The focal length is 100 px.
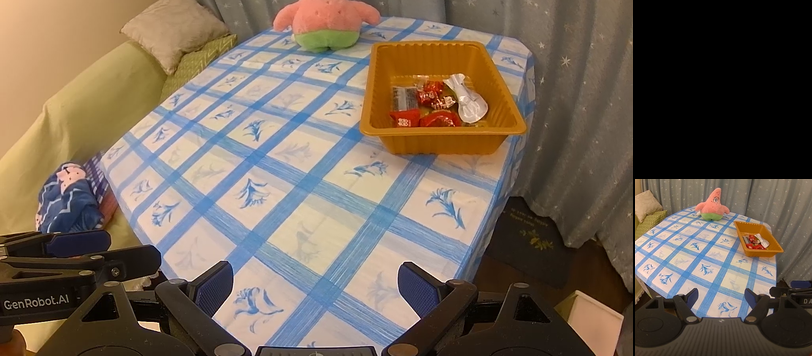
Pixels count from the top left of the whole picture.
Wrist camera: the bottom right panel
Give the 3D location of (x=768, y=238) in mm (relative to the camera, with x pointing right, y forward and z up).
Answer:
(269, 541, 170)

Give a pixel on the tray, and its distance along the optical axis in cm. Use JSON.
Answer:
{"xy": [759, 253], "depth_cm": 45.4}

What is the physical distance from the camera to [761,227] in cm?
60.0

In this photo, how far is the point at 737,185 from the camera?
2.151ft

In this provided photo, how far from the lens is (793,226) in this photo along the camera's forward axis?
782mm

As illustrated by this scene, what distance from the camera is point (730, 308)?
302 millimetres

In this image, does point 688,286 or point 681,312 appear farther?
point 688,286

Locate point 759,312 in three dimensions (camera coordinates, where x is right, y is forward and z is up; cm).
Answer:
(2.7, 6.8, -3.4)

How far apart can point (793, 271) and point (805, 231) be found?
0.627 metres

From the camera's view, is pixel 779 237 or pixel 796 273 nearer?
pixel 779 237

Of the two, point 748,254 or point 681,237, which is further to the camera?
point 681,237

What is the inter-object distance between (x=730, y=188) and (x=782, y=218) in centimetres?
57.7

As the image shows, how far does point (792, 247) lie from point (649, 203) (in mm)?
1852

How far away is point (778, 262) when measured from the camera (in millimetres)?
1147

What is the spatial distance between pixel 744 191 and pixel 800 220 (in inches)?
24.04

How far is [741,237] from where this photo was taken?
1.515 ft

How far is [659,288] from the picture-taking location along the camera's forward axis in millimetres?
306

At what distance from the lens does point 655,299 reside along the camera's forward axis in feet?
0.253
